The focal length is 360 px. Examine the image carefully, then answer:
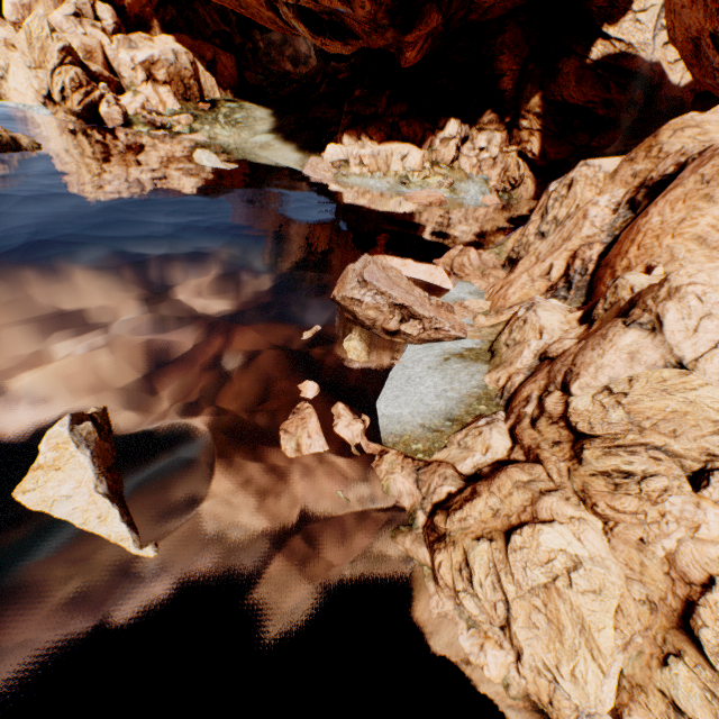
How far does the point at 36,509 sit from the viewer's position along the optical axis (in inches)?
276

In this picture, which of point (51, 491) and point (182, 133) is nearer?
point (51, 491)

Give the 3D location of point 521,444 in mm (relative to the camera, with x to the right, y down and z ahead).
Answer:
(3655, 1910, 8094)

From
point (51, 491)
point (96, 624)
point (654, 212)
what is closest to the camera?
point (96, 624)

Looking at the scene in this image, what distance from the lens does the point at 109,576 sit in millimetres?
6320

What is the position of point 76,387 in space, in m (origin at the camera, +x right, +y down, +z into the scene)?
(-7.55, 0.74, 9.60)

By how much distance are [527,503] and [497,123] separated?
47005 millimetres

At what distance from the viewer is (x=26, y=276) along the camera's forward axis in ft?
44.0

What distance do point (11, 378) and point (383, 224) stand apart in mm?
22590

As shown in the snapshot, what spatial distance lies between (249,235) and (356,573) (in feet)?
60.9

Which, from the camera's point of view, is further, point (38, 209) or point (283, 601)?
point (38, 209)

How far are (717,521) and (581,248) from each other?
35.4 ft

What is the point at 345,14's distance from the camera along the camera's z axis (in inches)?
1178

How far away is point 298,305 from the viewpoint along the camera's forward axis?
1495cm

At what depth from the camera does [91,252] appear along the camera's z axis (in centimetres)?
1575

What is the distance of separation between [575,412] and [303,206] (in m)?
24.7

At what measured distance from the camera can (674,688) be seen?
15.5 feet

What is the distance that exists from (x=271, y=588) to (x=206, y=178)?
31.1 metres

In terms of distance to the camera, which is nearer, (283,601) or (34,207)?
(283,601)

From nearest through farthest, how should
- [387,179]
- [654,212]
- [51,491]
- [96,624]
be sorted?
[96,624], [51,491], [654,212], [387,179]

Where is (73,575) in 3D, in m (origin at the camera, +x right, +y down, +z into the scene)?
(-4.97, 3.76, 6.25)

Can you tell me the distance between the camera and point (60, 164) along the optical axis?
25.5 m

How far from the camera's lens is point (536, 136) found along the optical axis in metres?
41.2
